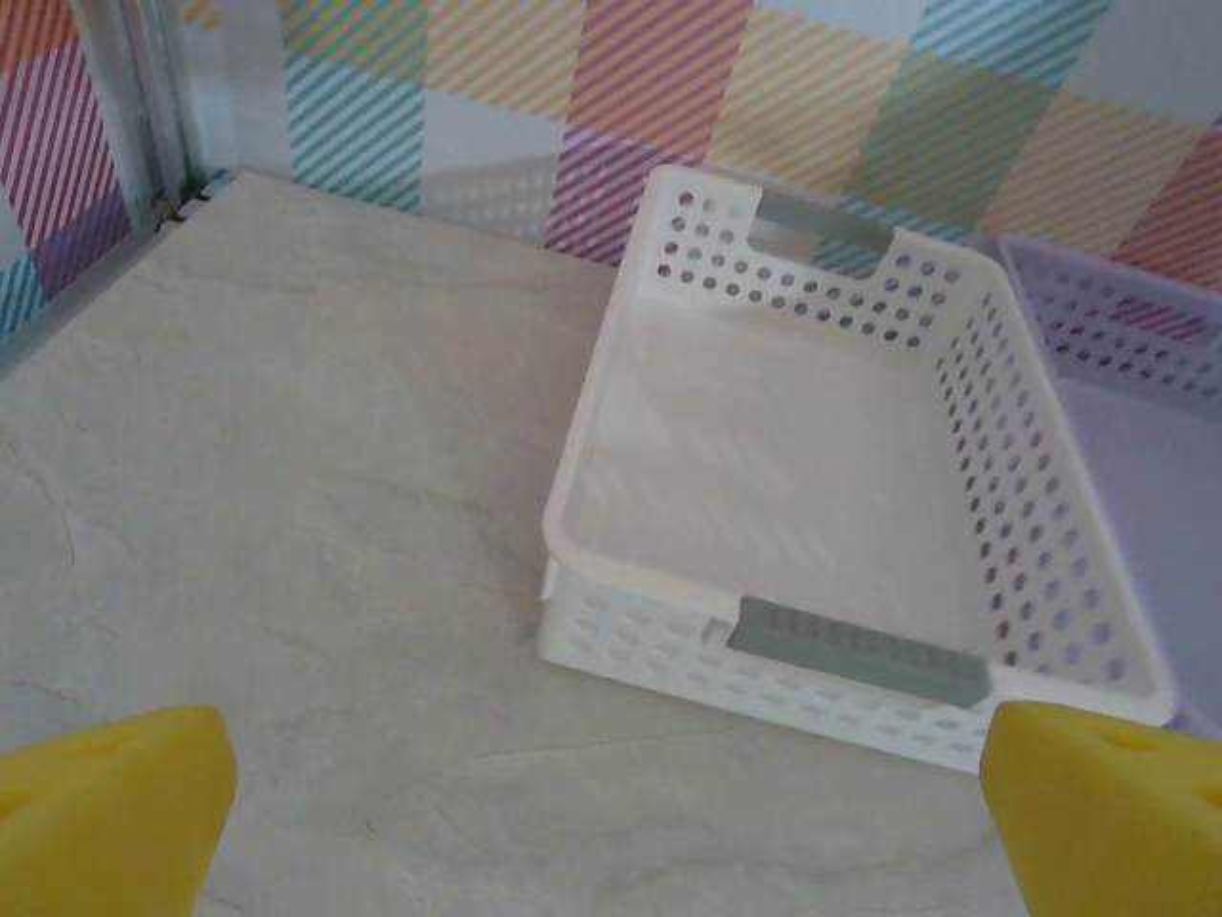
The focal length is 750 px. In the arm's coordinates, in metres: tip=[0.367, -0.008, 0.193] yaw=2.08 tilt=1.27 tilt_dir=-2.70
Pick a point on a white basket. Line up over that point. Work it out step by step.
White basket: pixel (631, 639)
Spot straight below the gripper: below the image
Gap right in the image ≈ 0.039 m
Gap up in the image ≈ 0.101 m
Image right, in the arm's axes = (cos(yaw), sin(yaw)) = (cos(2.08), sin(2.08)) = (-0.487, 0.873)
Image up, in the arm's axes = (-sin(yaw), cos(yaw)) = (-0.873, -0.487)
Move = gap right · image right + gap up · image up = 0.039 · (-0.487, 0.873) + 0.101 · (-0.873, -0.487) = (-0.107, -0.015) m
Target = tip + move = (0.367, -0.008) + (-0.107, -0.015) = (0.260, -0.023) m
Length of the move = √((-0.107)² + (-0.015)²) = 0.108 m
Lined up to begin with (within 0.02 m)? 0.108 ≥ 0.02, so no
